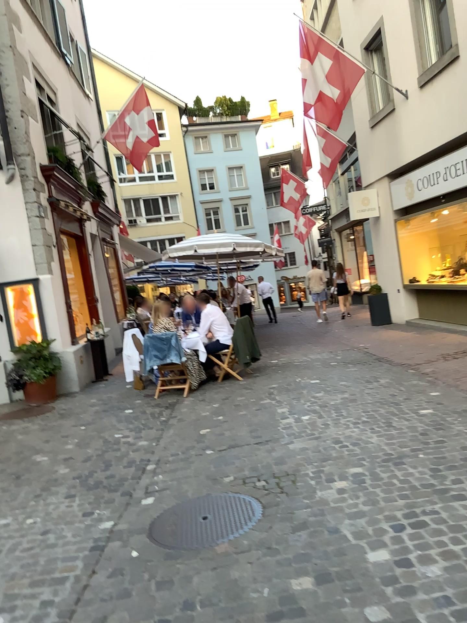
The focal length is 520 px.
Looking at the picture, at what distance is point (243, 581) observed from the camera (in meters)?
2.49

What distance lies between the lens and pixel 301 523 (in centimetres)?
297

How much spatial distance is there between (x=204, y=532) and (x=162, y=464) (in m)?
1.40

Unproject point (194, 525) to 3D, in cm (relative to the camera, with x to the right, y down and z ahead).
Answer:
(-23, 134, 315)

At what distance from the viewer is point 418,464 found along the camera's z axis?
3516 millimetres

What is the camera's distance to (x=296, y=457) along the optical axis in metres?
4.02

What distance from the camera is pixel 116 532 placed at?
3.24 m

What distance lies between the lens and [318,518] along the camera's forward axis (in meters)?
2.99

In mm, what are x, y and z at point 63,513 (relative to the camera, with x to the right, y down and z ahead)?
(-1173, 1447, 3594)

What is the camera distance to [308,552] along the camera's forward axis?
265cm

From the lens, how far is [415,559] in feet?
8.00

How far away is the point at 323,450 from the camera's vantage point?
4062 mm

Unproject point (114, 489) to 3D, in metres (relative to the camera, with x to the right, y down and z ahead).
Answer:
(-0.90, 1.41, 3.95)

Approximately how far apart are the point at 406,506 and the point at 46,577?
2035 millimetres
